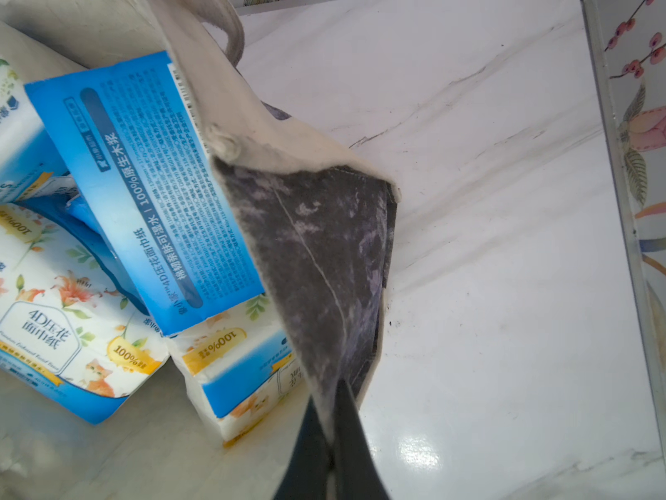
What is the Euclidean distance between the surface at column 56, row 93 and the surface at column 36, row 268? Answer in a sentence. The distance separating the surface at column 56, row 93 and the surface at column 36, row 268 is roughly 108 mm.
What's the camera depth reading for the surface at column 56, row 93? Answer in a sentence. Along the camera's viewing axis, the surface at column 56, row 93 is 121 mm out.
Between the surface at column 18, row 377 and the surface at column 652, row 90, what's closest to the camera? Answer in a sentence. Of the surface at column 18, row 377 and the surface at column 652, row 90, the shallower in depth is the surface at column 18, row 377.
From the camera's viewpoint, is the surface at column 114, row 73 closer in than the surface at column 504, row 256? yep
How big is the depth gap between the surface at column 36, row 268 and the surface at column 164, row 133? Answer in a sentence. Behind the surface at column 164, row 133, at a greater camera distance, sits the surface at column 36, row 268, by 35 mm.
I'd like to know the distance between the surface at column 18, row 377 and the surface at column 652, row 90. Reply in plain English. Straight-line distance, the surface at column 18, row 377 to the surface at column 652, row 90: 654 mm.
